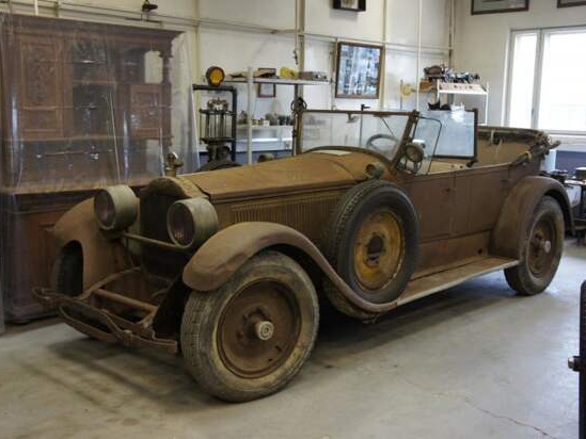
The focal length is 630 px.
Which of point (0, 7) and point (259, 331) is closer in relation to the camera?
point (259, 331)

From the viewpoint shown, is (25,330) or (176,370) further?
(25,330)

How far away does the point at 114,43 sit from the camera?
4.44m

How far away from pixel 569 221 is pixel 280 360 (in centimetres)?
325

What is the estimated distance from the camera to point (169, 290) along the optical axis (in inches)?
121

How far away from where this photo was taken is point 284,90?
7.17 meters

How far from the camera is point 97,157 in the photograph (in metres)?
4.45

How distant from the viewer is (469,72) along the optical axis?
9218mm

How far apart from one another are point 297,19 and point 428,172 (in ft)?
12.0

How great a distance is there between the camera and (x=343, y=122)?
14.5 feet

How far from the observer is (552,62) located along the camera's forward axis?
8666 mm

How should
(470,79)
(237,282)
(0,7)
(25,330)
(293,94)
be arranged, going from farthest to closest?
(470,79), (293,94), (0,7), (25,330), (237,282)

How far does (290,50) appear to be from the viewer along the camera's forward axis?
7263 millimetres

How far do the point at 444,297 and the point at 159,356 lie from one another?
2.30m

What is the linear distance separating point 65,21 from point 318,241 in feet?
7.39

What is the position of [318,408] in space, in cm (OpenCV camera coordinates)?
(12, 90, 300)

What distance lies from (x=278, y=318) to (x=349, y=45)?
5398 mm

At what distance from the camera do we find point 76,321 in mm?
3372

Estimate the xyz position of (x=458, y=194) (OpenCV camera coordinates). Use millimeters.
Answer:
(1191, -181, 4513)

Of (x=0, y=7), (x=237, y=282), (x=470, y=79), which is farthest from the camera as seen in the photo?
(x=470, y=79)

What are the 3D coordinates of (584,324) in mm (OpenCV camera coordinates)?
(1013, 366, 2175)

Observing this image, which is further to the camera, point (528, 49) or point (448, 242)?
point (528, 49)

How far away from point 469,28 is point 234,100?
497 cm
